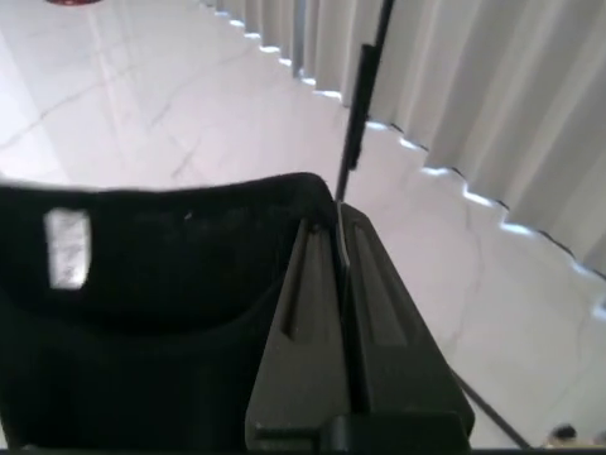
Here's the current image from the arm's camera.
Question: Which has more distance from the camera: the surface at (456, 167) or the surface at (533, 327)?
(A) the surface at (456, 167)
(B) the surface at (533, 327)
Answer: A

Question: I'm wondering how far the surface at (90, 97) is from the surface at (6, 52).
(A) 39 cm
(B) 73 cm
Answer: B

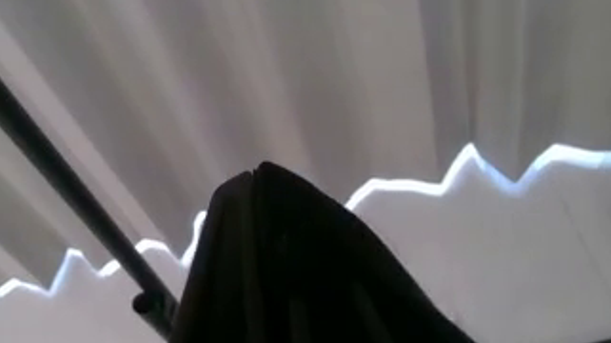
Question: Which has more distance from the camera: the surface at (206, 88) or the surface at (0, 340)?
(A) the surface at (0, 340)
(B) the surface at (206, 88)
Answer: A

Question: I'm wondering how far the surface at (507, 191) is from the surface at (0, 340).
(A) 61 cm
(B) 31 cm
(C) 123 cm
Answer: C

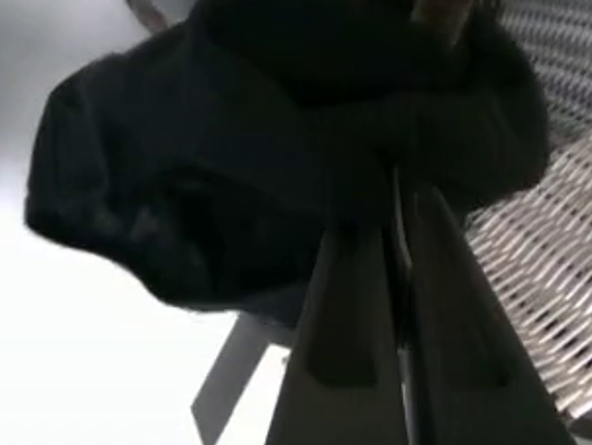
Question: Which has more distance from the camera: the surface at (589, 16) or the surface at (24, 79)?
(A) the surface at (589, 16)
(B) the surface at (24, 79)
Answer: B

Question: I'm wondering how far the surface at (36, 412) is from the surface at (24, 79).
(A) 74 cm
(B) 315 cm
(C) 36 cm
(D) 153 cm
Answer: C

